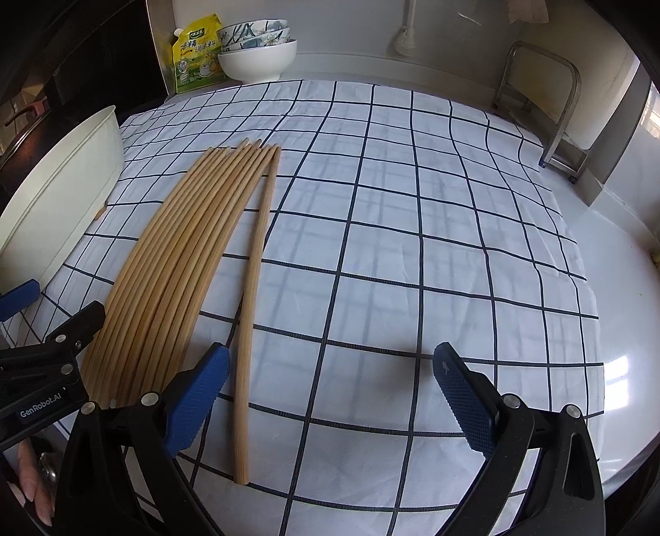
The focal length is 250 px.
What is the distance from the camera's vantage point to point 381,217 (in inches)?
6.28

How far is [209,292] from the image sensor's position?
13.1 cm

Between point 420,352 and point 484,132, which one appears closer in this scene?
point 420,352

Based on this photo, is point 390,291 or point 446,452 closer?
point 446,452

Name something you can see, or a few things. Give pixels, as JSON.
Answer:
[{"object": "metal rack", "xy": [549, 107]}]

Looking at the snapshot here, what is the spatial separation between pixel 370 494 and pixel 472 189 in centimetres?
21.9

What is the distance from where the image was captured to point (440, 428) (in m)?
0.10

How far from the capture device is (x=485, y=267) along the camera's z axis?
14.0 cm

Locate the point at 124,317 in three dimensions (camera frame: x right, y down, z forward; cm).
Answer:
(-12.8, 2.2, 11.7)

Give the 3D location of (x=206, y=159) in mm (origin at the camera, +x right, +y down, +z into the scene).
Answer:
(-113, -111, 191)

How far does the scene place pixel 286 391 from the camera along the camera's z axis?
0.350 ft

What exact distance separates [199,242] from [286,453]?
130mm

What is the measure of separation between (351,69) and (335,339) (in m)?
0.48

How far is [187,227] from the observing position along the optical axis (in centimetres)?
15.0

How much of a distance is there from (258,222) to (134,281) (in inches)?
3.72

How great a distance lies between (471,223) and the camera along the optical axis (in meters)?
0.16

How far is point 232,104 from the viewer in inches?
10.07

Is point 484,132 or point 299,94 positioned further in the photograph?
point 299,94
